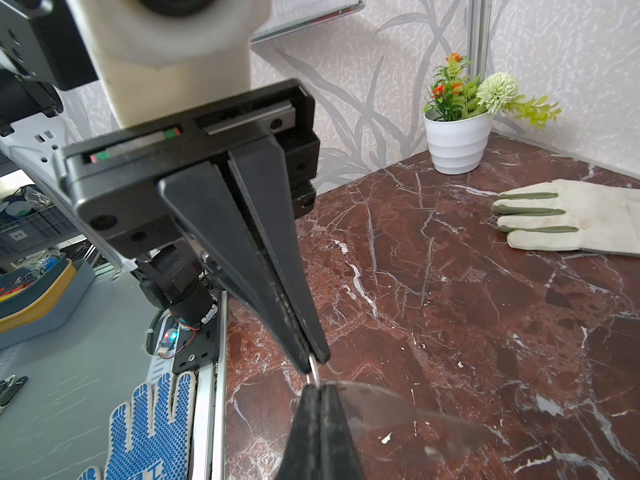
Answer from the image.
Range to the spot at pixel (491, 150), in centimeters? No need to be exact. That's 62 cm.
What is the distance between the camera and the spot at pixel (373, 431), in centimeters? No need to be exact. About 29 cm.
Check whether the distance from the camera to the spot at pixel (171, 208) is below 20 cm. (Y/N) Y
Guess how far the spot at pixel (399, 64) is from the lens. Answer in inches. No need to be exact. Somewhere near 26 in.
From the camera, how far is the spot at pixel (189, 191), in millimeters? It's roughly 92 mm from the lens.
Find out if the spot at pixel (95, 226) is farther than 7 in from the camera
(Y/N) N
